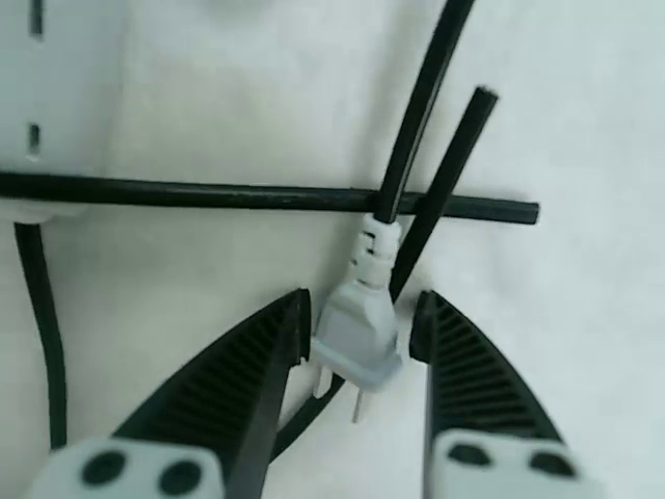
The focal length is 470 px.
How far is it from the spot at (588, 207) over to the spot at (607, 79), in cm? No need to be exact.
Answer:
3 cm
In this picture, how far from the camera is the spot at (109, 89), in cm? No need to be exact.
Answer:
10 cm
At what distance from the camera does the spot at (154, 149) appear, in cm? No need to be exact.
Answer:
11 cm
